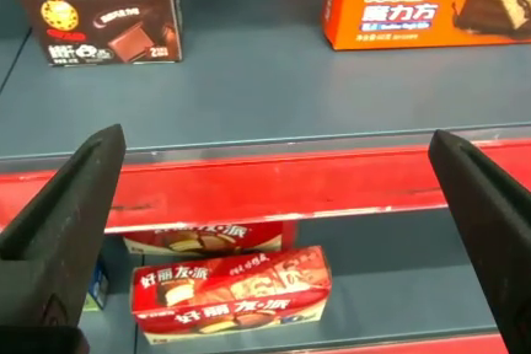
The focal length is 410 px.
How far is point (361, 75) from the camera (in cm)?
26.5
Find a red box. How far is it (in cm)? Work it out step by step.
Position in the image: (241, 293)
Edges: (131, 307), (331, 282)
Span in the image = √((331 - 131)² + (307 - 282)²) = 202 px
True span ≈ 23.5 cm
Depth = focal length × true span / span in the image = 410 × 23.5 / 202 = 47.7 cm
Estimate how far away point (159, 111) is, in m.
0.246
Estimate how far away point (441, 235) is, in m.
0.624
